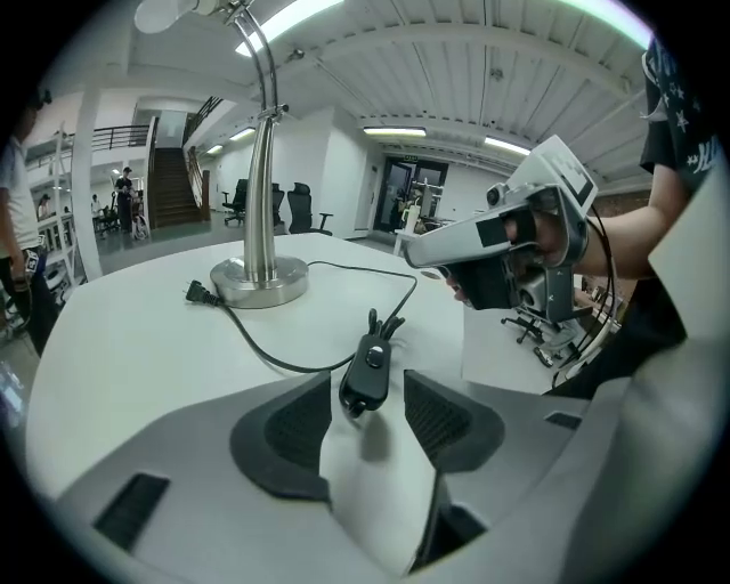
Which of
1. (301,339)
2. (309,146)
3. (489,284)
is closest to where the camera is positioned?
(489,284)

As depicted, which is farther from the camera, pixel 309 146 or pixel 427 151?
pixel 427 151

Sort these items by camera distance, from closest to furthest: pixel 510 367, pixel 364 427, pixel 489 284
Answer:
pixel 364 427
pixel 489 284
pixel 510 367

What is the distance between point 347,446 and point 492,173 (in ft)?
16.376

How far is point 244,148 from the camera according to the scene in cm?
277.8

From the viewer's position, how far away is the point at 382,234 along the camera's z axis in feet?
15.024

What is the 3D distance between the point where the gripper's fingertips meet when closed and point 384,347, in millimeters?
26

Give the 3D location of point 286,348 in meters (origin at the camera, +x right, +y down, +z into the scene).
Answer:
(-0.077, 0.057, 0.155)

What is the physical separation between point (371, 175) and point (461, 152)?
2238mm

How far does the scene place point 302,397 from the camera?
65 mm

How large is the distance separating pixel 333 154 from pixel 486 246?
3.746 meters

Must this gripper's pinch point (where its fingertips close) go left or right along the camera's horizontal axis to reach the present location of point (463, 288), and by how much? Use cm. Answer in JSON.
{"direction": "right", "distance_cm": 8.6}

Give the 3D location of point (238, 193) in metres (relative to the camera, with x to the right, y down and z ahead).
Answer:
(-2.773, -2.130, 2.961)

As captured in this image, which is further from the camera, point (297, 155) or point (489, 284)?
point (297, 155)

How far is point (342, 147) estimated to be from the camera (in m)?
2.845

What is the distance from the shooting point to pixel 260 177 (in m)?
0.175

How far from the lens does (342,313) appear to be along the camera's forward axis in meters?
0.227

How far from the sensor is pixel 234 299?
0.590ft

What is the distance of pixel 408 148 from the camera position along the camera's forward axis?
3569 millimetres

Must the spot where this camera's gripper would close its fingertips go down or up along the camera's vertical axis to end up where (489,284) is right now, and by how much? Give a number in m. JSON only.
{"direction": "up", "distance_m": 0.059}

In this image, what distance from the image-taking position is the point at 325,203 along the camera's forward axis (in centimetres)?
308.4

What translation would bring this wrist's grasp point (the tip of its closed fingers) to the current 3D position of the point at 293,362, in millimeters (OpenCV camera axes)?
(-73, 12, 33)

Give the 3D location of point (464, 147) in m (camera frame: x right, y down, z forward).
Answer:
(2.081, -3.013, 2.697)

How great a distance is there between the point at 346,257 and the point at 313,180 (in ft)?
10.664

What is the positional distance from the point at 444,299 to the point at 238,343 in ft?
1.119

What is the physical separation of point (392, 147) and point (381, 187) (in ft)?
3.697
